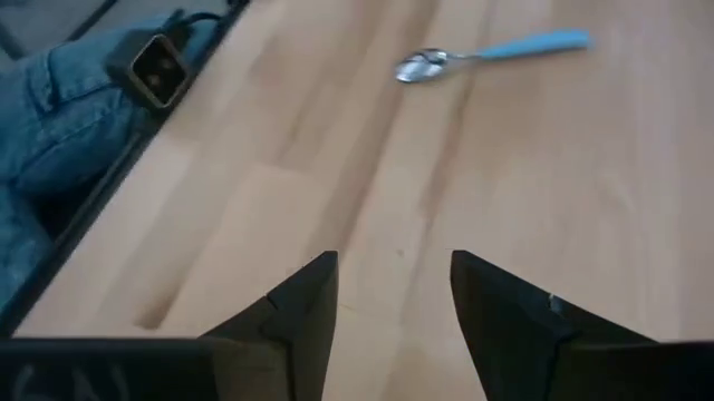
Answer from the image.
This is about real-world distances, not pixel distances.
distance from point (27,318) to point (174,106):
182 mm.
point (523,381)/point (364,383) farther from lens:
Point (364,383).
range to point (536,292):
77 mm.
